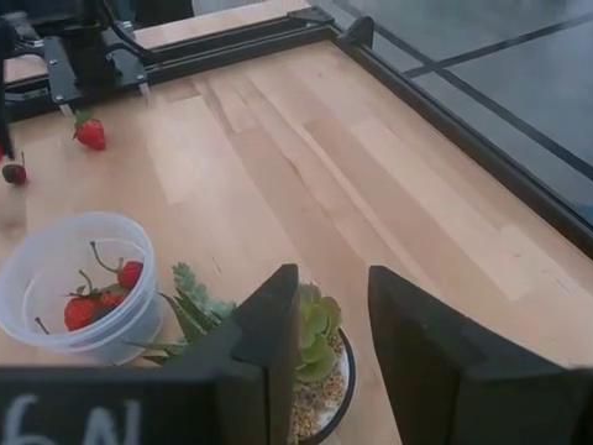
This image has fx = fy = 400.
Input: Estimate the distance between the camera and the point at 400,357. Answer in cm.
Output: roughly 8.2 cm
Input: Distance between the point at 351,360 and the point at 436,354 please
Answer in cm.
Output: roughly 20.6 cm
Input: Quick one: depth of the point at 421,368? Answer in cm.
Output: roughly 7.2 cm
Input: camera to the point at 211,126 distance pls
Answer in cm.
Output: roughly 51.9 cm
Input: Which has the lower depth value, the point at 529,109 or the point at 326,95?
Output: the point at 326,95
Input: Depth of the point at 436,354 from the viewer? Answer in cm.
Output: roughly 6.6 cm
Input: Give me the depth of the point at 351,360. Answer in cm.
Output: roughly 25.9 cm
